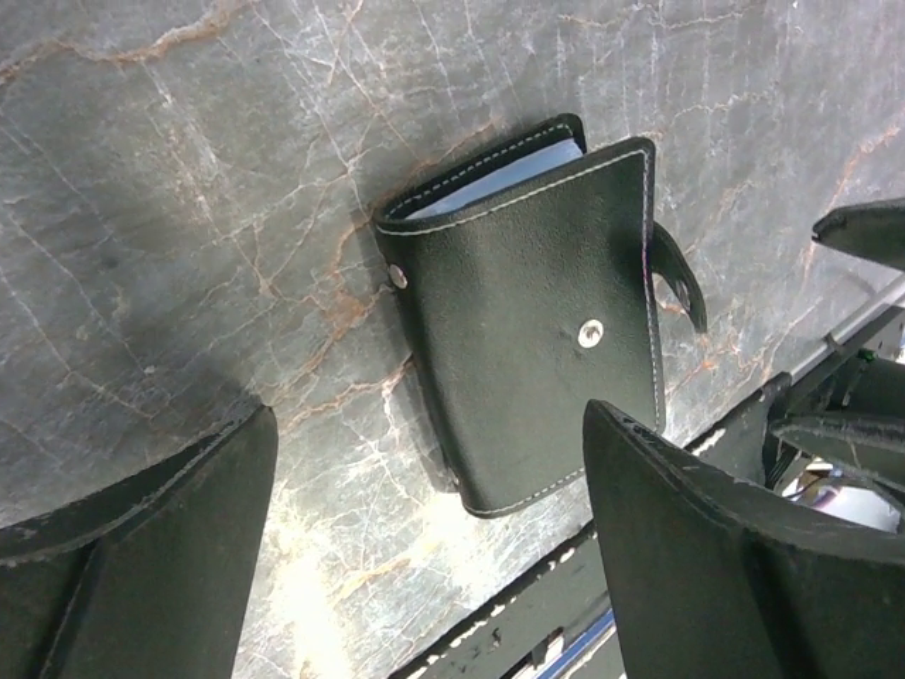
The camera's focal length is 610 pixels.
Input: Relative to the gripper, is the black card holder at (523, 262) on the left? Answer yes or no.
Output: No
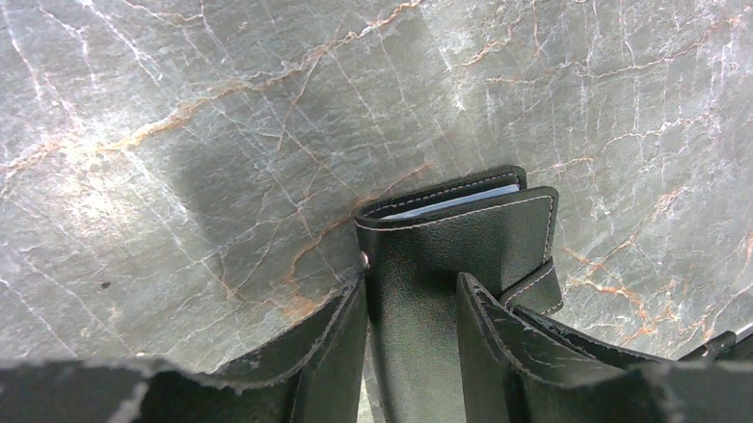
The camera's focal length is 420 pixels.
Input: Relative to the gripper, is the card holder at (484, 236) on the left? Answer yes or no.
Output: No
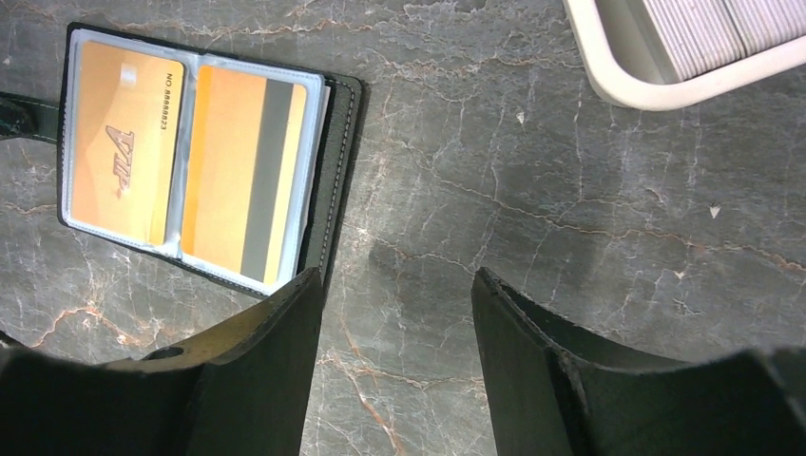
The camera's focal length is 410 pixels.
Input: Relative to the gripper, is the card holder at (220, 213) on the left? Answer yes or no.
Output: Yes
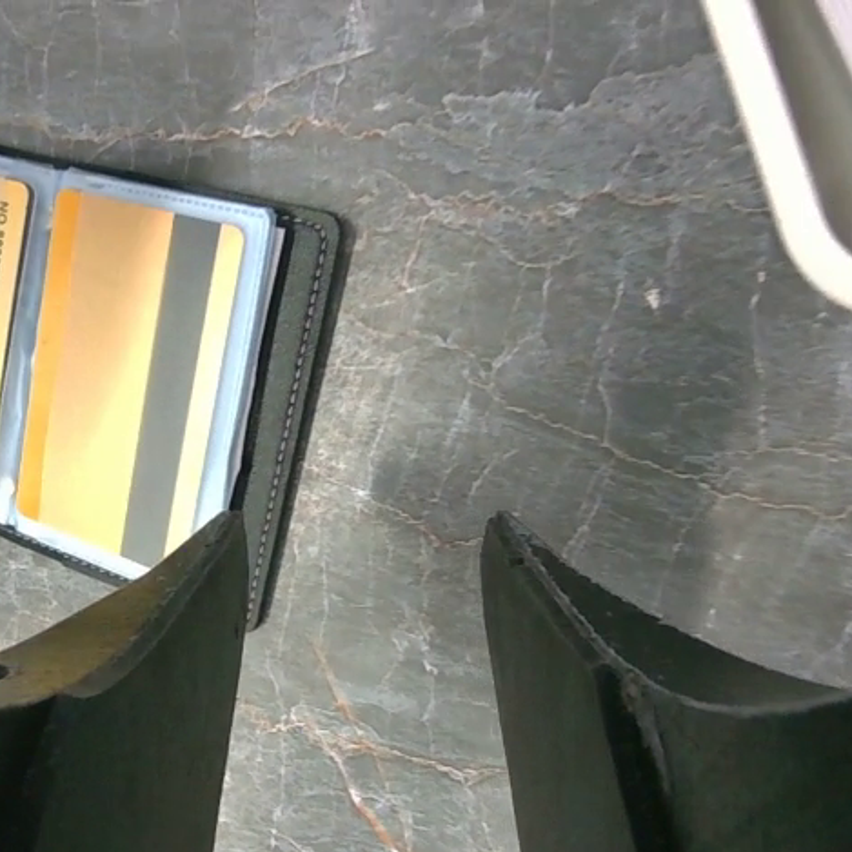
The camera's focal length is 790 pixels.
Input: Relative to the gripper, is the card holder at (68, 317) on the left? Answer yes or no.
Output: Yes
